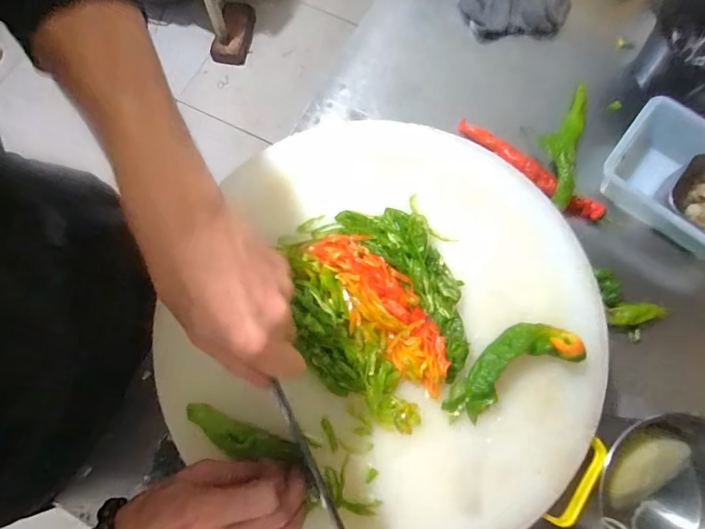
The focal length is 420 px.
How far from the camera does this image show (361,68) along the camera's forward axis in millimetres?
618

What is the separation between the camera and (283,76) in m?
1.587

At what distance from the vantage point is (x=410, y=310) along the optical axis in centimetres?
38.6

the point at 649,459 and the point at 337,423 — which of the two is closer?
the point at 337,423

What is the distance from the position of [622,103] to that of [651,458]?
0.490m

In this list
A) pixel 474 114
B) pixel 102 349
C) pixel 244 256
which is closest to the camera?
pixel 244 256

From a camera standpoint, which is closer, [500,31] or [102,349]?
[102,349]

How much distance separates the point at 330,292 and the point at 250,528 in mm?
187

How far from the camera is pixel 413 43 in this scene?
0.633 m

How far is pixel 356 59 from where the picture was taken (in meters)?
0.625

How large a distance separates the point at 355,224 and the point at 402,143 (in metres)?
0.114

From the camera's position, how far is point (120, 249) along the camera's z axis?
39.8 centimetres

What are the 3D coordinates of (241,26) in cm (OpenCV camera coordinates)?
(-41.9, -89.6, 158.9)

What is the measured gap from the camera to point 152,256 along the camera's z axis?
0.242m

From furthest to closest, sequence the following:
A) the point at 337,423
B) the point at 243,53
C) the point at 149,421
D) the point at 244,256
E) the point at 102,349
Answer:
the point at 243,53 → the point at 149,421 → the point at 102,349 → the point at 337,423 → the point at 244,256

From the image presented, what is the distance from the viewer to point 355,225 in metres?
0.413

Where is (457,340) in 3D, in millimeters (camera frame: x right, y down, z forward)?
(95, 69, 384)

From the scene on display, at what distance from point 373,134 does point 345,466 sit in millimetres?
331

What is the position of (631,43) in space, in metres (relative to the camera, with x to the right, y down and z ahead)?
(0.427, -0.338, 0.645)

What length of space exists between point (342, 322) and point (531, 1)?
23.11 inches

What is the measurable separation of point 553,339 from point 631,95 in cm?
46.7

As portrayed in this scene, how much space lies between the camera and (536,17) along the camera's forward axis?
0.641 m

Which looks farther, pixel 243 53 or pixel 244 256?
pixel 243 53
